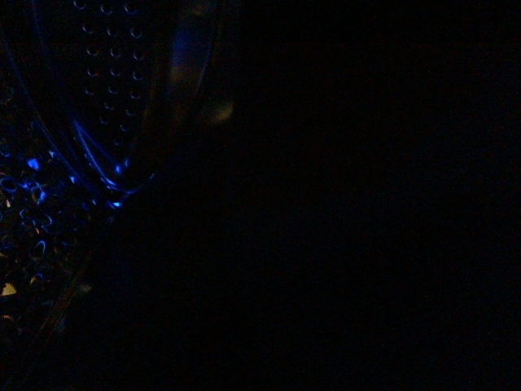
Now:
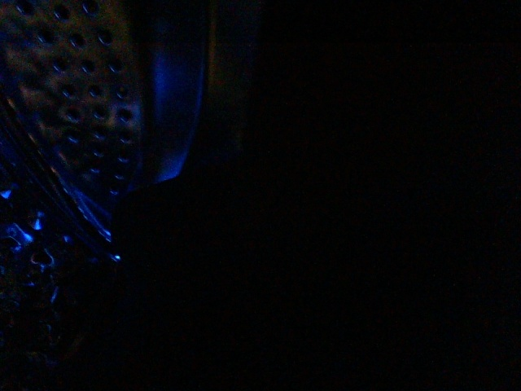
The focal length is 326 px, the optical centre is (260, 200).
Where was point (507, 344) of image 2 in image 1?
on the gripper
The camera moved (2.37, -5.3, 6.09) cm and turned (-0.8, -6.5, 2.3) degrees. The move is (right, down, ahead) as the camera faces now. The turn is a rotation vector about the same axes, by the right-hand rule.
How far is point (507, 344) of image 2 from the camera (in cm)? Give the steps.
Match in image 1: it moves with the camera, so can't triangulate
Estimated depth ~ 7.3 cm
